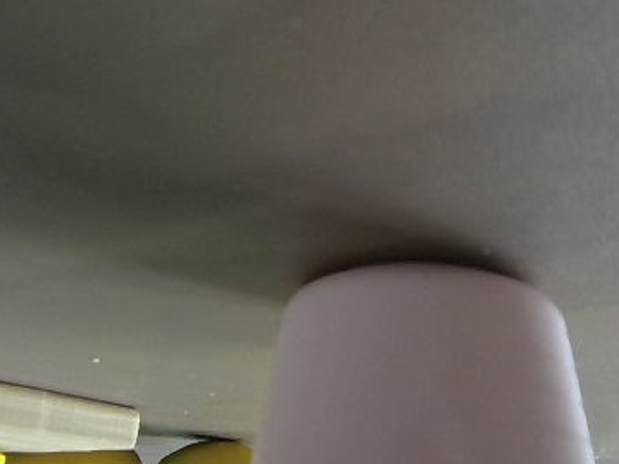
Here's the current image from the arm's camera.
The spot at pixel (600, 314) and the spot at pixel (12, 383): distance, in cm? 22.6 cm
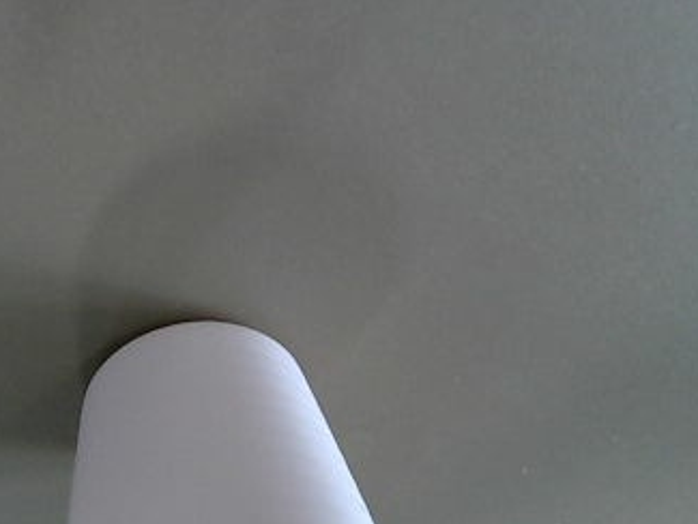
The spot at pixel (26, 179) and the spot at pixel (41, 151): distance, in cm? 0.8 cm
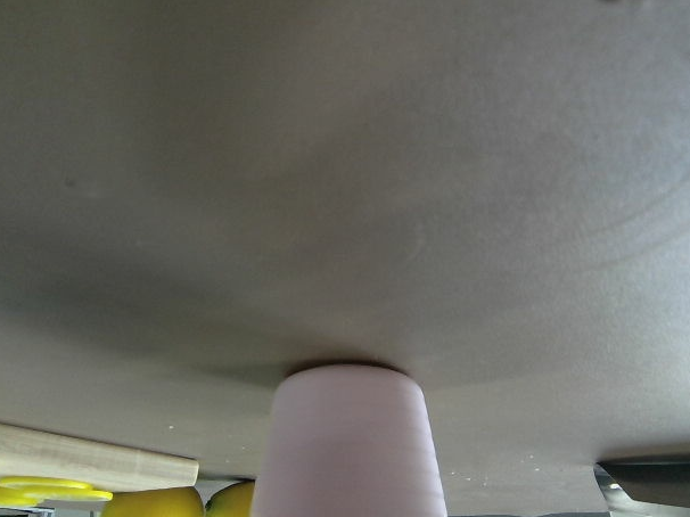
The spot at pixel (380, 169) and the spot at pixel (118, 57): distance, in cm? 4.5 cm
